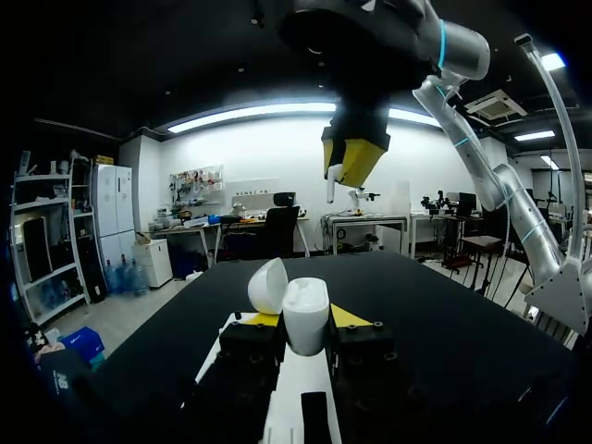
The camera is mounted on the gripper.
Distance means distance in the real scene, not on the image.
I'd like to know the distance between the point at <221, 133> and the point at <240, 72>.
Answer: Best guess: 4 feet.
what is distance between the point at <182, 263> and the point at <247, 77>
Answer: I get 10 feet.
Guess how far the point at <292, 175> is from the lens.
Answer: Approximately 10 feet.
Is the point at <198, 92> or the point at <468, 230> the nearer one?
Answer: The point at <198, 92> sits closer.
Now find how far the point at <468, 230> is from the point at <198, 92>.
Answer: I'd say 18 feet.
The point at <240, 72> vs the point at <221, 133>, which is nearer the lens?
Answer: The point at <240, 72>, it seems.
